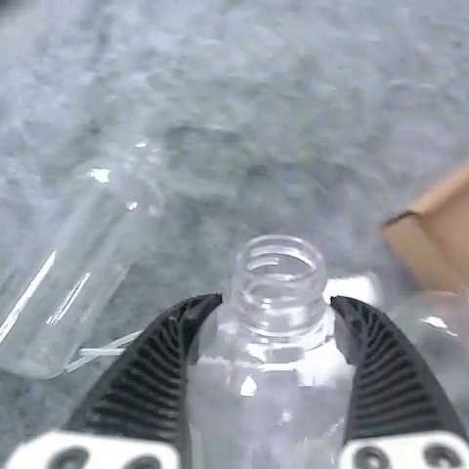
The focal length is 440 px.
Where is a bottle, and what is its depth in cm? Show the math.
Location: (36, 317)
Opposite edges: (0, 367), (152, 148)
Size in the image = sqrt((152 - 0)^2 + (367 - 148)^2) = 267 px
Physical size ≈ 12.8 cm
Distance from the camera = focal length * physical size / size in the image = 440 * 12.8 / 267 = 21.1 cm
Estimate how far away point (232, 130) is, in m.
0.236
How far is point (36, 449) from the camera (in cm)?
7.3
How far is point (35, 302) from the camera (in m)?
0.214
